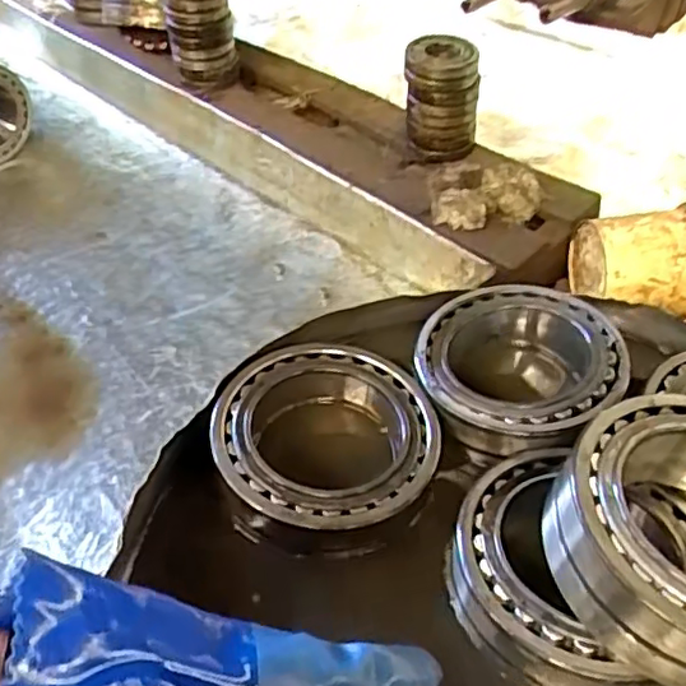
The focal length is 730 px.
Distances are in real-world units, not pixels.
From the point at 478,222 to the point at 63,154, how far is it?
67.4cm

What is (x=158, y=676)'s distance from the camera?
0.968 feet

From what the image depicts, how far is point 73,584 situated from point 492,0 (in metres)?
1.602

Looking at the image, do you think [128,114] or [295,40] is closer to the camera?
[128,114]

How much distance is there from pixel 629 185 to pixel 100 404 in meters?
1.001

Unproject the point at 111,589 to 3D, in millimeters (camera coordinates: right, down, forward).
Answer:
(-96, 102, 304)

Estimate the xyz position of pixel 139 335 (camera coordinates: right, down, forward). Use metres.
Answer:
(-0.257, -0.009, 0.927)

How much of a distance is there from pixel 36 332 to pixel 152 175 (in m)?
0.336

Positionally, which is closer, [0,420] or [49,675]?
[49,675]

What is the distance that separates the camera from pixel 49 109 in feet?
4.182

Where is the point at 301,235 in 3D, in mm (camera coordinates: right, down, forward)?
(-59, -154, 1047)

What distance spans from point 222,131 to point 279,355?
0.634 meters

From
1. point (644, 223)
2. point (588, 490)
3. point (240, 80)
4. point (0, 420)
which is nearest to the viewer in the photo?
point (588, 490)

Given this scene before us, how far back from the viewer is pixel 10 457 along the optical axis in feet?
2.634

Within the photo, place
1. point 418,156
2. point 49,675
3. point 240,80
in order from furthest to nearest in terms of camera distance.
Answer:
point 240,80
point 418,156
point 49,675

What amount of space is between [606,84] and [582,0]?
212 millimetres

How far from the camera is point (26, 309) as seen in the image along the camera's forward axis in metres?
0.953

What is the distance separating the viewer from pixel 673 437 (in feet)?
1.477

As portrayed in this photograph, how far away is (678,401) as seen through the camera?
0.467 metres

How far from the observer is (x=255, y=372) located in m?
0.566

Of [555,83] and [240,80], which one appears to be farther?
[555,83]

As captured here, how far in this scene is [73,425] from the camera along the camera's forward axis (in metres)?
0.836

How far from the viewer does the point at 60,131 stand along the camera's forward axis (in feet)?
3.984
